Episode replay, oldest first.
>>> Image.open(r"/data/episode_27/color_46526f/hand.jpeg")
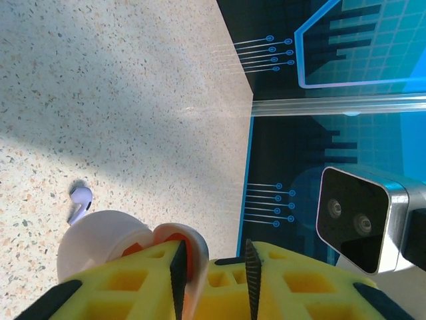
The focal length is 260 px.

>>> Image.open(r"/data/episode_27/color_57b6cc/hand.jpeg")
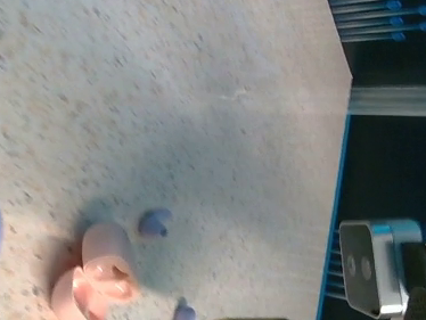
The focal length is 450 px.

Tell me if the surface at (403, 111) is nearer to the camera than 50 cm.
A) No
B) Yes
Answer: A)
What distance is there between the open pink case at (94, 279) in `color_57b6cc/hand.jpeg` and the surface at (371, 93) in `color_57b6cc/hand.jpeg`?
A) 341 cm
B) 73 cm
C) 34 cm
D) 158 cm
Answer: B)
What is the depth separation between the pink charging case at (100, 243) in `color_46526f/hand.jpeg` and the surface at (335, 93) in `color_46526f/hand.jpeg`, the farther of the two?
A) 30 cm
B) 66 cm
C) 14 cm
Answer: B)
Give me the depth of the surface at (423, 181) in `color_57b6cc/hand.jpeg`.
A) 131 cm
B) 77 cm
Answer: B)
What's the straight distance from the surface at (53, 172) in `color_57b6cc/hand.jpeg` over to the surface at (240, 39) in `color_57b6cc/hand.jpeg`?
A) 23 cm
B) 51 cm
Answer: A)
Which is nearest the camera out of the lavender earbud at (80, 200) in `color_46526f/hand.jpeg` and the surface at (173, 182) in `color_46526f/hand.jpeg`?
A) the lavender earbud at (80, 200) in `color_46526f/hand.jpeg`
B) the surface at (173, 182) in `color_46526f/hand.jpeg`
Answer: A)
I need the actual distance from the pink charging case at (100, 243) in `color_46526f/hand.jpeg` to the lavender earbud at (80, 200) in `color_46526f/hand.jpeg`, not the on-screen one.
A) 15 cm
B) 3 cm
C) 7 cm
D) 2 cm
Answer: A)
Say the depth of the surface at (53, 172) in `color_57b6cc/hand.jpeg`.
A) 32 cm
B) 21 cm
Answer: B)
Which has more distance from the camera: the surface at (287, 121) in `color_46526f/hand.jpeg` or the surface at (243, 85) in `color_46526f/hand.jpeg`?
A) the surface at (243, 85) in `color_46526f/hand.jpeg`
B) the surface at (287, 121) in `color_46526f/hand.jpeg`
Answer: B)
